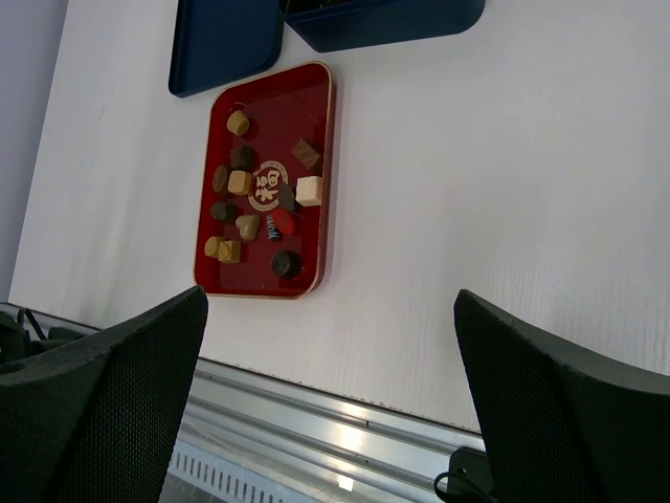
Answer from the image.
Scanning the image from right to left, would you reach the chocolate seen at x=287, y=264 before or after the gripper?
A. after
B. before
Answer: A. after
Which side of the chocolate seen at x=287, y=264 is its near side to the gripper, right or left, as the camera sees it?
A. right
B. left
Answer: A. right
